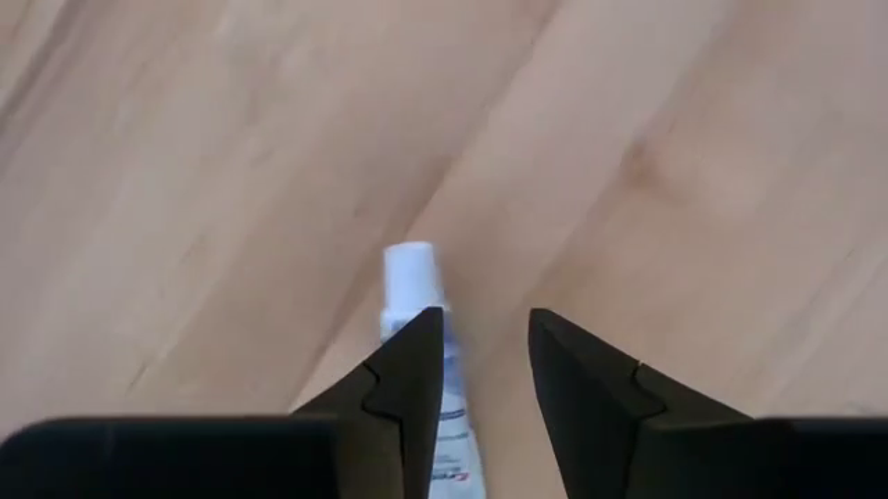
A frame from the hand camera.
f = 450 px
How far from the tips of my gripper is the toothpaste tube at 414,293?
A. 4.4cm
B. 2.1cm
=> A
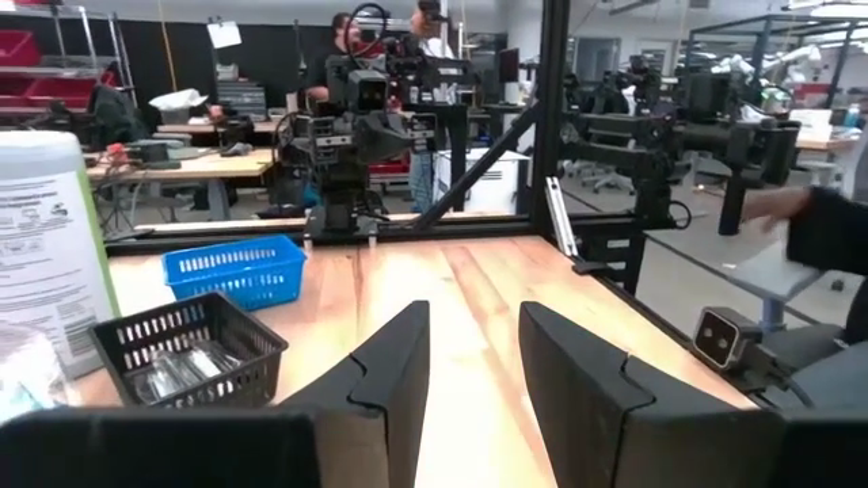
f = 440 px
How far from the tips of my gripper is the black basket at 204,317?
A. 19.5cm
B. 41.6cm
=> B
